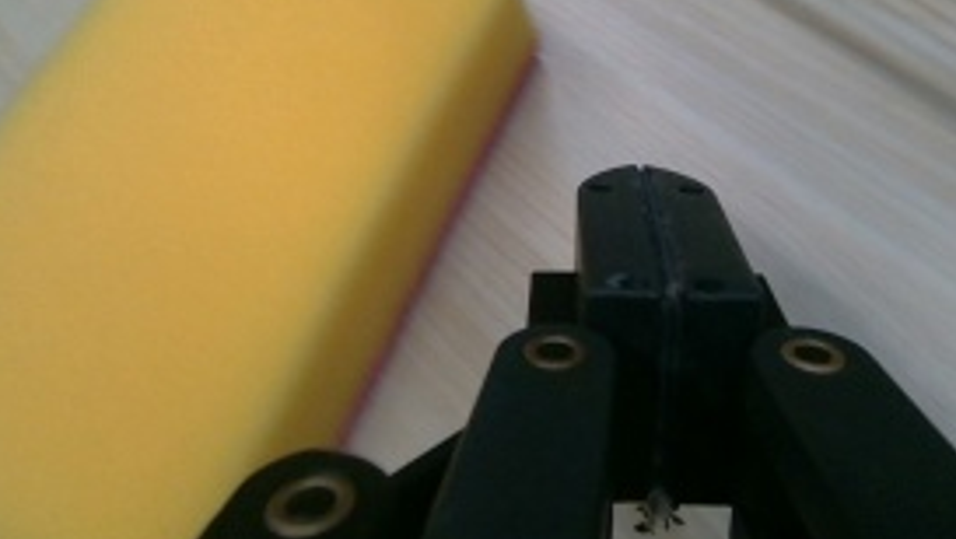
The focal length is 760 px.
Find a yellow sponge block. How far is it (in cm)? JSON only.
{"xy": [113, 334], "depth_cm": 11.2}
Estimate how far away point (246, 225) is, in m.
0.12
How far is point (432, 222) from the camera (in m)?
0.13
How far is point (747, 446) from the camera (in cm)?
7.2
